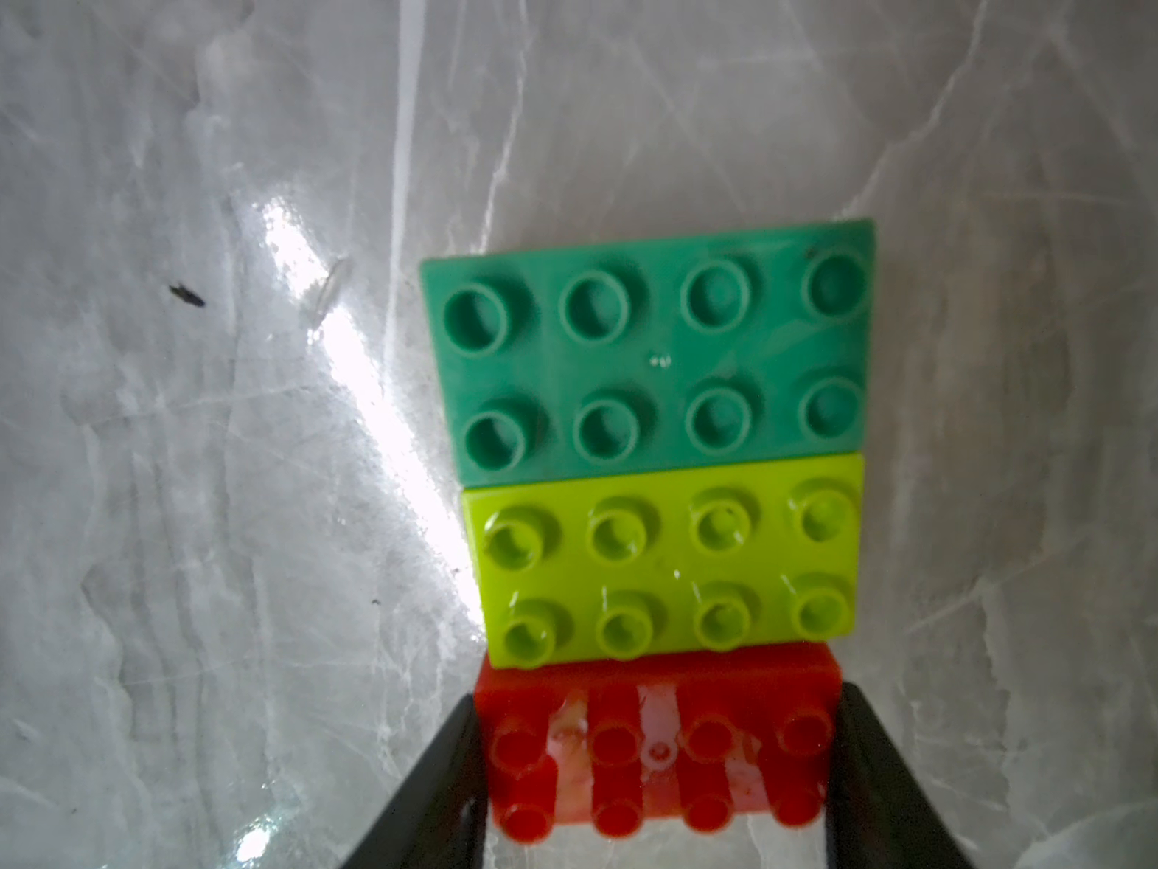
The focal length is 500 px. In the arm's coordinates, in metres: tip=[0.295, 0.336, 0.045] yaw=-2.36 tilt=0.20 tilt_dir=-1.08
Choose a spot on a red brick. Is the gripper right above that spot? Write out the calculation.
Red brick: at (658, 767)
Spot straight below the gripper: (624, 724)
Error right in the picture ≈ 0.005 m
Error up in the picture ≈ 0.001 m
Picture right, in the arm's axes = (cos(yaw), sin(yaw)) = (cos(-2.36), sin(-2.36)) = (-0.710, -0.704)
Picture up, in the arm's axes = (-sin(yaw), cos(yaw)) = (0.704, -0.710)
Move = error right × picture right + error up × picture up = 0.005 × (-0.710, -0.704) + 0.001 × (0.704, -0.710) = (-0.003, -0.004) m
Goal = tip + move = (0.295, 0.336) + (-0.003, -0.004) = (0.292, 0.332) m
Distance to move = √((-0.003)² + (-0.004)²) = 0.005 m
Lined up (within 0.02 m)? 0.005 < 0.02, so yes
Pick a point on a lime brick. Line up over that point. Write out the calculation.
Lime brick: at (669, 554)
Spot straight below the gripper: (624, 724)
Error right in the picture ≈ 0.006 m
Error up in the picture ≈ 0.038 m
Picture right, in the arm's axes = (cos(yaw), sin(yaw)) = (cos(-2.36), sin(-2.36)) = (-0.710, -0.704)
Picture up, in the arm's axes = (-sin(yaw), cos(yaw)) = (0.704, -0.710)
Move = error right × picture right + error up × picture up = 0.006 × (-0.710, -0.704) + 0.038 × (0.704, -0.710) = (0.022, -0.031) m
Goal = tip + move = (0.295, 0.336) + (0.022, -0.031) = (0.317, 0.305) m
Distance to move = √(0.022² + (-0.031)²) = 0.038 m
Already lined up (within 0.02 m)? 0.038 ≥ 0.02, so no
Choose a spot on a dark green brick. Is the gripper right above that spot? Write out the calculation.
Dark green brick: at (647, 349)
Spot straight below the gripper: (624, 724)
Error right in the picture ≈ 0.002 m
Error up in the picture ≈ 0.067 m
Picture right, in the arm's axes = (cos(yaw), sin(yaw)) = (cos(-2.36), sin(-2.36)) = (-0.710, -0.704)
Picture up, in the arm's axes = (-sin(yaw), cos(yaw)) = (0.704, -0.710)
Move = error right × picture right + error up × picture up = 0.002 × (-0.710, -0.704) + 0.067 × (0.704, -0.710) = (0.046, -0.049) m
Goal = tip + move = (0.295, 0.336) + (0.046, -0.049) = (0.341, 0.287) m
Distance to move = √(0.046² + (-0.049)²) = 0.067 m
Lined up (within 0.02 m)? 0.067 ≥ 0.02, so no
